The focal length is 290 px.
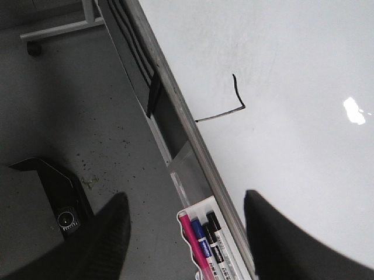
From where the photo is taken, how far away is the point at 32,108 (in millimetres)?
1167

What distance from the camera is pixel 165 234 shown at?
3.717 feet

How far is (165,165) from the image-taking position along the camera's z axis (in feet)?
3.973

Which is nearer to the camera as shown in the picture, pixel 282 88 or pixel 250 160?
pixel 282 88

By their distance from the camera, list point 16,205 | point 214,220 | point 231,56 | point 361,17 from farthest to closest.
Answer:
1. point 16,205
2. point 214,220
3. point 231,56
4. point 361,17

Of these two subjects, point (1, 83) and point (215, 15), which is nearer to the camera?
point (215, 15)

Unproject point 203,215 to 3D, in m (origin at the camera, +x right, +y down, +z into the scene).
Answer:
(0.025, 0.147, 0.515)

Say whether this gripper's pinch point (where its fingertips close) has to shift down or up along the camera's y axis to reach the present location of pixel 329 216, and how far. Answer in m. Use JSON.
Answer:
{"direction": "down", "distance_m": 0.054}

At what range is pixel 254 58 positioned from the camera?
1.079 ft

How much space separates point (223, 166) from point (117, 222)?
28.2 centimetres

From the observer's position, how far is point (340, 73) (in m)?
0.282

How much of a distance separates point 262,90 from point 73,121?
102.7cm

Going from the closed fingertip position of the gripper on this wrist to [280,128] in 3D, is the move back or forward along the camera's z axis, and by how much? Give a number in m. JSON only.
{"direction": "forward", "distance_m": 0.203}

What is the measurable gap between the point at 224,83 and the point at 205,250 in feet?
0.962

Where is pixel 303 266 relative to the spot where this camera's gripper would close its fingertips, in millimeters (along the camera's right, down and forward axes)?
(25, -2, -53)

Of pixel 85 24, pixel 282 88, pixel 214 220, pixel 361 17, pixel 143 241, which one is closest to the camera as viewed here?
pixel 361 17

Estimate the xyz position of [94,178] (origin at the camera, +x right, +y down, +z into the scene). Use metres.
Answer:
(-0.375, 0.178, 1.141)

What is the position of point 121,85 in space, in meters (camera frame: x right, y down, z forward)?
(-0.300, -0.218, 1.271)

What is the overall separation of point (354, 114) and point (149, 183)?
98.1cm

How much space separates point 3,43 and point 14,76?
0.527 ft

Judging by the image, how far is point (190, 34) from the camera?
374 millimetres

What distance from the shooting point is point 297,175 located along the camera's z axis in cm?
31.5

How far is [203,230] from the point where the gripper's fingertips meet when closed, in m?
0.410

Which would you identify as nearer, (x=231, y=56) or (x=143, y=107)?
(x=231, y=56)

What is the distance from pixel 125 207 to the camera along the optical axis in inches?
4.01

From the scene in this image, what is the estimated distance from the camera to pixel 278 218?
8.8cm

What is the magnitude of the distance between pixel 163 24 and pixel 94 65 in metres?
0.961
